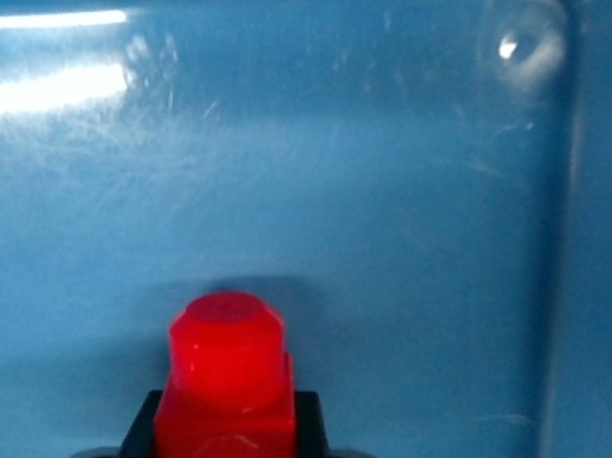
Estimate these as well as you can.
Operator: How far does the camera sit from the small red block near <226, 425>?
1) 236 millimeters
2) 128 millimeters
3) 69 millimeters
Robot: 2)
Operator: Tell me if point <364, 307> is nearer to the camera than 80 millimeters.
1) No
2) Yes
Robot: 1)
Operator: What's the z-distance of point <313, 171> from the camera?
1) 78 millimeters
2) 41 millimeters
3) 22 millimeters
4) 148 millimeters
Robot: 4)
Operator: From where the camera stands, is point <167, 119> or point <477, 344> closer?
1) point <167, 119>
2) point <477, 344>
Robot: 1)
